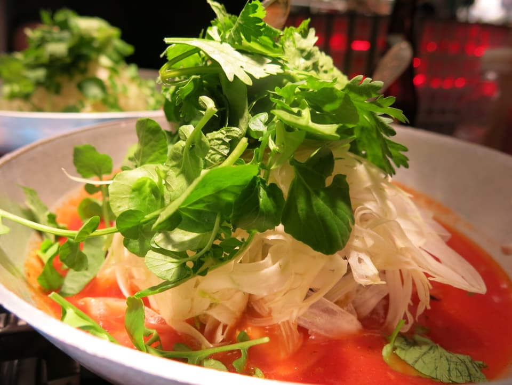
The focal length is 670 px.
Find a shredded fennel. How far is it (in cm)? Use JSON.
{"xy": [313, 274], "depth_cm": 23.9}
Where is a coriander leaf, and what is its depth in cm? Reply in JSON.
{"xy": [231, 59], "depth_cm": 23.6}
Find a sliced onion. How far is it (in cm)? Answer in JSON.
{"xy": [328, 320], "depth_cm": 25.1}
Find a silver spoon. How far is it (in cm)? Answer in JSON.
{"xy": [393, 64], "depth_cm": 40.3}
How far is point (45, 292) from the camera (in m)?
0.261
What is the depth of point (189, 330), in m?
0.244
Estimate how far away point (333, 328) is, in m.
0.250
